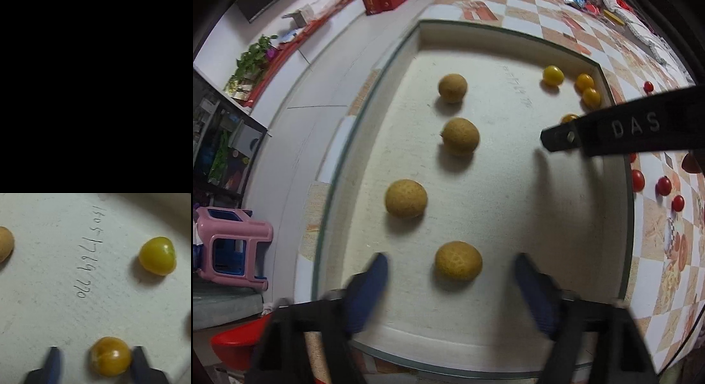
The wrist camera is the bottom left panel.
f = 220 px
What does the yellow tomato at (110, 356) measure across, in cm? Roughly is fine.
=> 2 cm
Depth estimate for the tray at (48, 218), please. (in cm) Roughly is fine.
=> 14 cm
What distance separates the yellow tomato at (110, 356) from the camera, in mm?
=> 110 mm
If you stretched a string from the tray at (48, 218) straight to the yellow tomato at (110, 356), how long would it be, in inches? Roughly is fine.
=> 4 in
